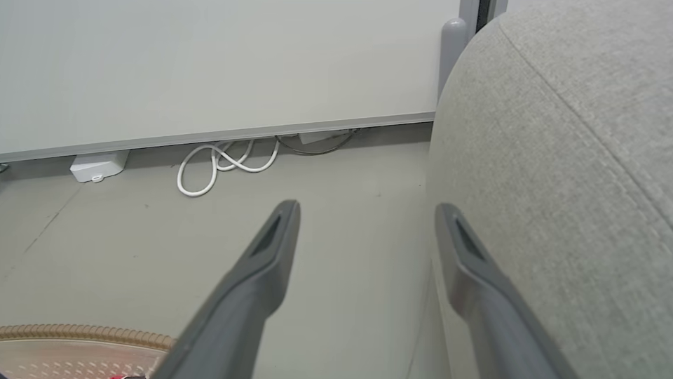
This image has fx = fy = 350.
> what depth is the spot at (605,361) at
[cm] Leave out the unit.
9.4
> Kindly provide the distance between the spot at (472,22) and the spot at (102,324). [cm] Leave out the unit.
71.1
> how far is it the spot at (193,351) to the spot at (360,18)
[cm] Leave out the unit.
56.1
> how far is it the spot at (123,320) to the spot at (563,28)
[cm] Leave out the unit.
59.6
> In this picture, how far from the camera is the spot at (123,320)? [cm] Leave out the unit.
49.5
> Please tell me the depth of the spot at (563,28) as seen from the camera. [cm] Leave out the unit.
19.1
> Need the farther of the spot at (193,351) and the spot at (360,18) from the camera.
spot at (360,18)
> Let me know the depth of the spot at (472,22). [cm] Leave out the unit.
53.5
